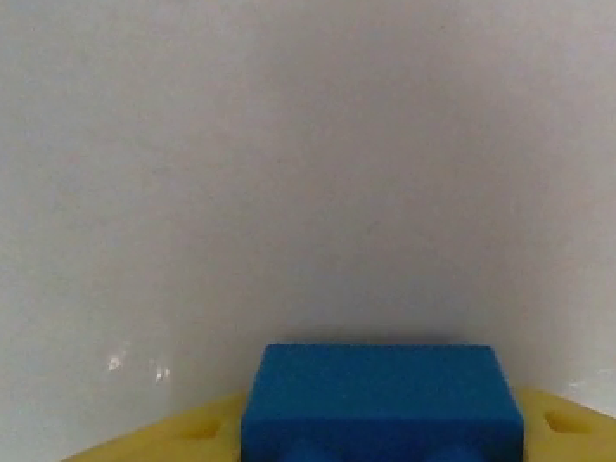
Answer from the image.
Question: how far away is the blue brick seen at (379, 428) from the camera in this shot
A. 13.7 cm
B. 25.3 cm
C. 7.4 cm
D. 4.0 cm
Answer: C

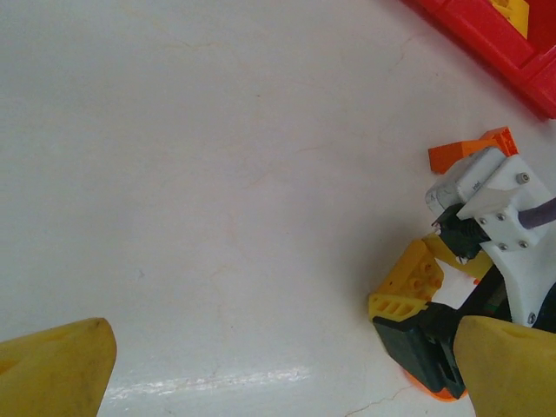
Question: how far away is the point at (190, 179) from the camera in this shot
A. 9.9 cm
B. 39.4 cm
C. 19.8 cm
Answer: C

